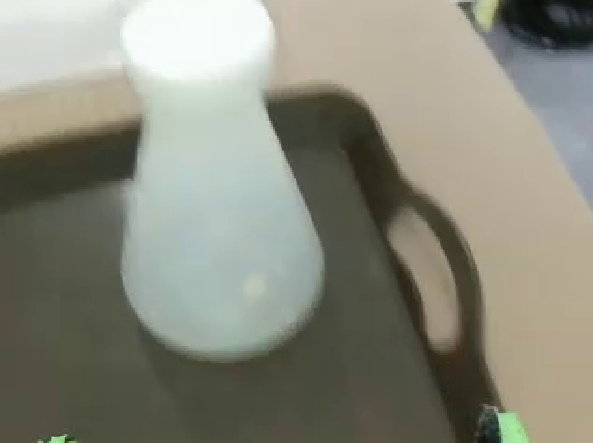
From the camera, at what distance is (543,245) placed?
0.390 meters

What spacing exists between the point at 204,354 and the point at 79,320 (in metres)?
0.072

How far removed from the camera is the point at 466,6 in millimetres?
1794

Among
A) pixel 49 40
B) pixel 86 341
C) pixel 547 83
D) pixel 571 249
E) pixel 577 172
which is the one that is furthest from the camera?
pixel 547 83

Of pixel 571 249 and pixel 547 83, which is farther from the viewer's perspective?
pixel 547 83

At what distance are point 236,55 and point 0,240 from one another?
234mm

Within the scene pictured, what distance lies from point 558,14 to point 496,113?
5.504 feet

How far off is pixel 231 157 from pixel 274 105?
6.73 inches

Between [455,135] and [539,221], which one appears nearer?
[539,221]

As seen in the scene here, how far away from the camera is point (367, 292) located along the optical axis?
1.193ft

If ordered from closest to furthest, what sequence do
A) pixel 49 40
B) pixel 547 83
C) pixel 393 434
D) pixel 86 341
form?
pixel 393 434 < pixel 86 341 < pixel 49 40 < pixel 547 83

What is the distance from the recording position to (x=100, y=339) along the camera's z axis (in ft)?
1.128

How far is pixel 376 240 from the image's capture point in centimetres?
38.4

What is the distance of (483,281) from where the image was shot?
374 mm

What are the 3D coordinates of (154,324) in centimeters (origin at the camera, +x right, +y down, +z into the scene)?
(-7.0, 5.0, 32.9)

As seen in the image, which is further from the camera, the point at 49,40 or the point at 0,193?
the point at 49,40

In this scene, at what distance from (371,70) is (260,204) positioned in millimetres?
235

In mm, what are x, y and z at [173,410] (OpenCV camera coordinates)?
(-61, 92, 322)

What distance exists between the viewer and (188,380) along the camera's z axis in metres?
0.332

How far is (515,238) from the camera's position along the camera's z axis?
1.289 feet

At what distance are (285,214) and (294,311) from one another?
6.3 cm

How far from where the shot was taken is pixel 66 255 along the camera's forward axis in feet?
1.230

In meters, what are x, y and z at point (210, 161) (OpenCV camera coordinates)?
(-0.031, -0.022, 0.248)
